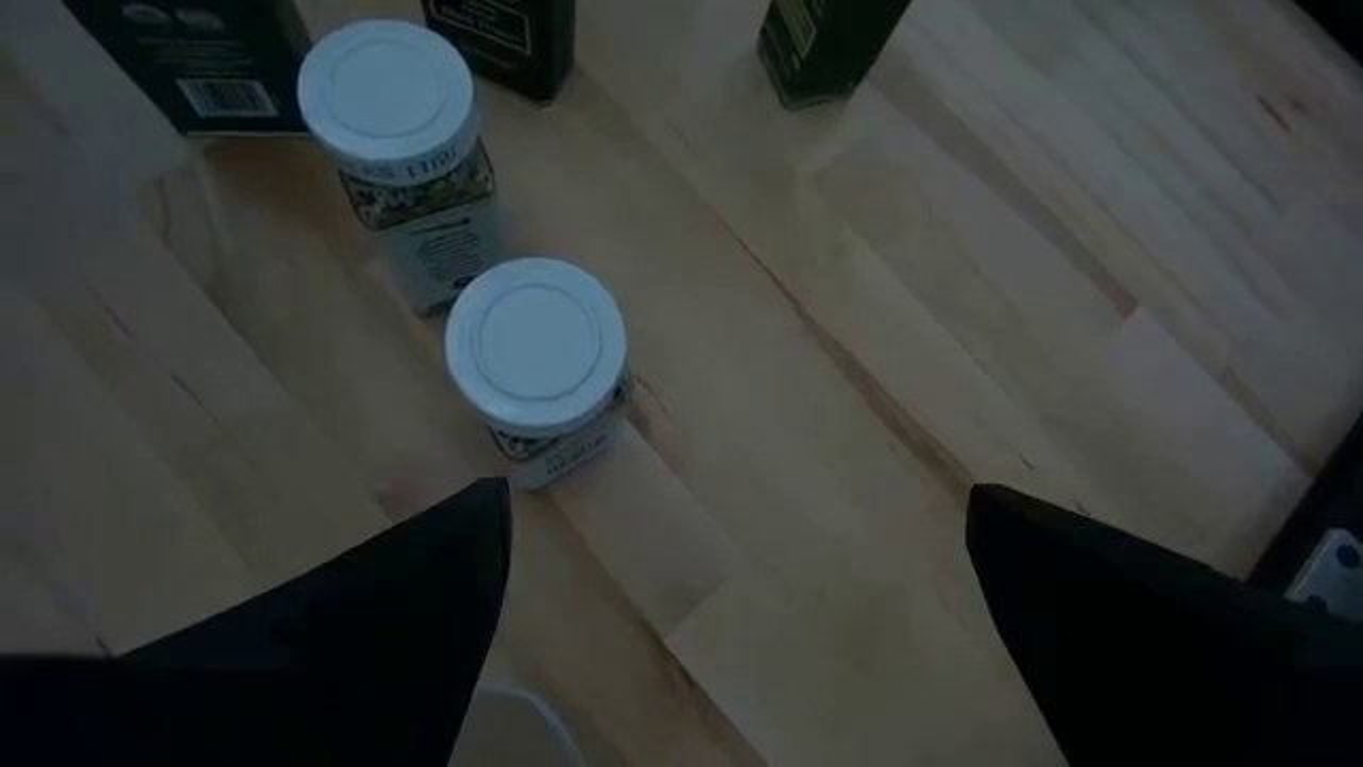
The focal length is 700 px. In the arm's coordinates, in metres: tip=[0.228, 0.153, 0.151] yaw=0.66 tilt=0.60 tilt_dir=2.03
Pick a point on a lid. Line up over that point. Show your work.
Lid: pixel (537, 327)
Spot straight below the gripper: (654, 529)
Error right in the picture ≈ -0.041 m
Error up in the picture ≈ 0.047 m
Picture right, in the arm's axes = (cos(yaw), sin(yaw)) = (cos(0.66), sin(0.66)) = (0.790, 0.613)
Picture up, in the arm's axes = (-sin(yaw), cos(yaw)) = (-0.613, 0.790)
Move = error right · picture right + error up · picture up = -0.041 · (0.790, 0.613) + 0.047 · (-0.613, 0.790) = (-0.061, 0.012) m
Target = tip + move = (0.228, 0.153) + (-0.061, 0.012) = (0.167, 0.165) m
Distance to move = √((-0.061)² + 0.012²) = 0.062 m
Lined up before moving (within 0.02 m)? 0.062 ≥ 0.02, so no
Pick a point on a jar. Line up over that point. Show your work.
Jar: pixel (386, 82)
Spot straight below the gripper: (654, 529)
Error right in the picture ≈ -0.084 m
Error up in the picture ≈ 0.113 m
Picture right, in the arm's axes = (cos(yaw), sin(yaw)) = (cos(0.66), sin(0.66)) = (0.790, 0.613)
Picture up, in the arm's axes = (-sin(yaw), cos(yaw)) = (-0.613, 0.790)
Move = error right · picture right + error up · picture up = -0.084 · (0.790, 0.613) + 0.113 · (-0.613, 0.790) = (-0.136, 0.038) m
Target = tip + move = (0.228, 0.153) + (-0.136, 0.038) = (0.092, 0.191) m
Distance to move = √((-0.136)² + 0.038²) = 0.141 m
Lined up before moving (within 0.02 m)? 0.141 ≥ 0.02, so no
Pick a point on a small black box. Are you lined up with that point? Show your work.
Small black box: pixel (825, 35)
Spot straight below the gripper: (654, 529)
Error right in the picture ≈ 0.063 m
Error up in the picture ≈ 0.200 m
Picture right, in the arm's axes = (cos(yaw), sin(yaw)) = (cos(0.66), sin(0.66)) = (0.790, 0.613)
Picture up, in the arm's axes = (-sin(yaw), cos(yaw)) = (-0.613, 0.790)
Move = error right · picture right + error up · picture up = 0.063 · (0.790, 0.613) + 0.200 · (-0.613, 0.790) = (-0.073, 0.197) m
Target = tip + move = (0.228, 0.153) + (-0.073, 0.197) = (0.155, 0.350) m
Distance to move = √((-0.073)² + 0.197²) = 0.210 m
Lined up (within 0.02 m)? 0.210 ≥ 0.02, so no
